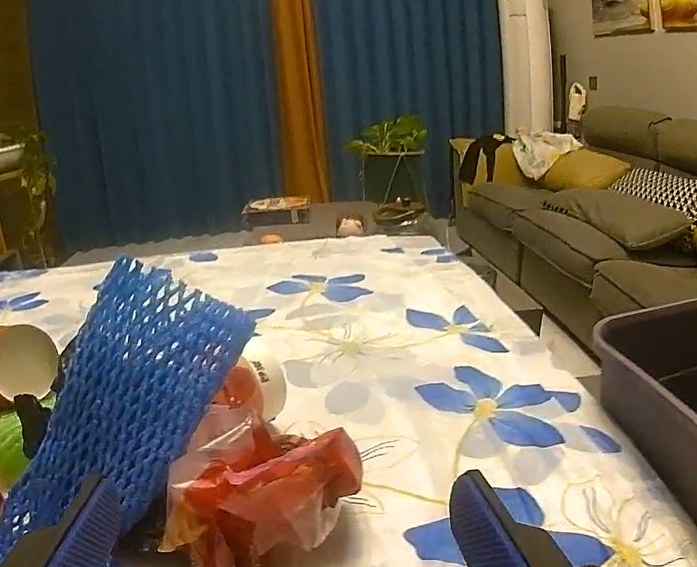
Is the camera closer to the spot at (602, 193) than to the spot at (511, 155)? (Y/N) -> Y
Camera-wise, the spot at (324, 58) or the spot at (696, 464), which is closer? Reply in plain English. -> The spot at (696, 464) is the nearer one.
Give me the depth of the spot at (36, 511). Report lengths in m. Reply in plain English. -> Roughly 0.17m from the viewpoint.
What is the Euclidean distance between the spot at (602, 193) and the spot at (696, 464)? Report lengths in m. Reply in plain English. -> About 1.95m, straight-line.
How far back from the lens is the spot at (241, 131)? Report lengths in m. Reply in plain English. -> The spot at (241, 131) sits about 3.20m away.
